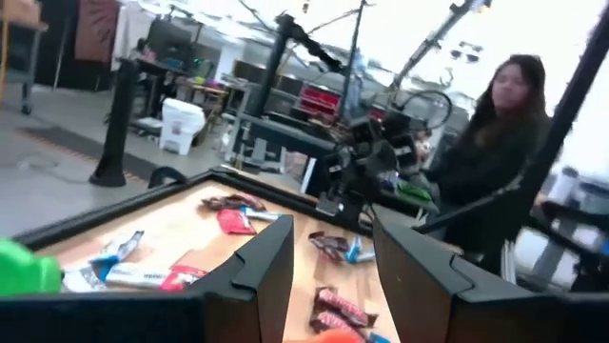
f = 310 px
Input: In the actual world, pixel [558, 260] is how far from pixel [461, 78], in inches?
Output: 118.7 inches
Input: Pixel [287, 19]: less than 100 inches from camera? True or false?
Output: true
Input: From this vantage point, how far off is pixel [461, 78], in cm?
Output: 431.6 centimeters
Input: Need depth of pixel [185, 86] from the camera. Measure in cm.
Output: 450.4 centimeters
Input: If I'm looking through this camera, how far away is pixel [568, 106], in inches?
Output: 25.2 inches
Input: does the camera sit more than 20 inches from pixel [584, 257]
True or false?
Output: true
